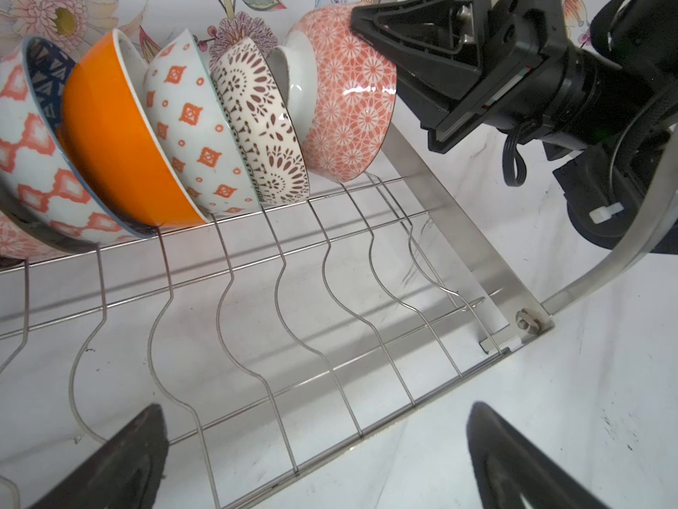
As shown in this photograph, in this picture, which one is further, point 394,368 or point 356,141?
point 394,368

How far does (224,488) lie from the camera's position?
0.580 ft

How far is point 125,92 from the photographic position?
13.8 cm

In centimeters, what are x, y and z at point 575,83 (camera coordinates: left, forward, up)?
(-13.9, 19.0, 9.5)

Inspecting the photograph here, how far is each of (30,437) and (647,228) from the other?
1.113 feet

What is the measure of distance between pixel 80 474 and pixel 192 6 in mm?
397

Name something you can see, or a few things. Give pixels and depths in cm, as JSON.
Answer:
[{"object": "bowl", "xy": [349, 113], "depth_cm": 18.4}]

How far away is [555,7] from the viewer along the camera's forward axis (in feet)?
0.519

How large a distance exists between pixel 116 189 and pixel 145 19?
0.847 ft

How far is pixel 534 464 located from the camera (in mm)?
74

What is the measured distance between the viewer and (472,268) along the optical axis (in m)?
0.262

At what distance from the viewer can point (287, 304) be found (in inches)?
9.45

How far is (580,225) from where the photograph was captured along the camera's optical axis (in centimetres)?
20.7

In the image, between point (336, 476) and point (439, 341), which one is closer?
point (336, 476)

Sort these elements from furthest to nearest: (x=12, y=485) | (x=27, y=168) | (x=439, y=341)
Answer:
(x=439, y=341) > (x=12, y=485) > (x=27, y=168)

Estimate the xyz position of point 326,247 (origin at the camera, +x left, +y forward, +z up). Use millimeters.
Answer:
(12, 274, 6)

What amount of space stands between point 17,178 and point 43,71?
0.205 ft

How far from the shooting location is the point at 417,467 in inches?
8.17
